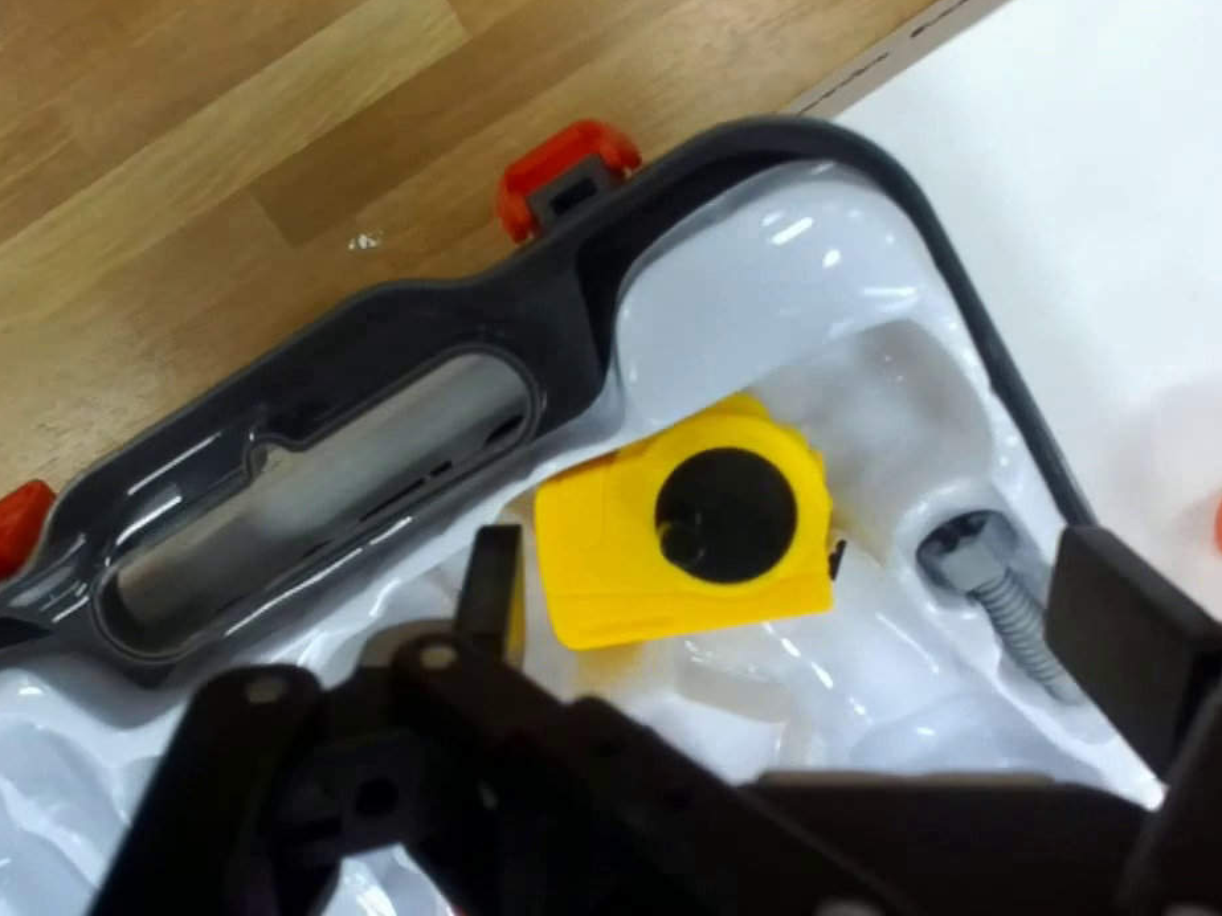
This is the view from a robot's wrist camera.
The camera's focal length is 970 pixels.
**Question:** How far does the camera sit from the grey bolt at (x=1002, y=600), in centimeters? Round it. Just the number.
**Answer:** 21

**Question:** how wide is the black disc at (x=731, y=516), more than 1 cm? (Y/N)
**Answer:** Y

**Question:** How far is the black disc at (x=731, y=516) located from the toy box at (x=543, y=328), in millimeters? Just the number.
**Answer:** 54

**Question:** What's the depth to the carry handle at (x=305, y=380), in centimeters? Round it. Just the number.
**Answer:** 19

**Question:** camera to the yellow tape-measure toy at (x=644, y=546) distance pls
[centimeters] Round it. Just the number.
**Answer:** 20

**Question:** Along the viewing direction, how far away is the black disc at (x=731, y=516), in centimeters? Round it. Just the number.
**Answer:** 20

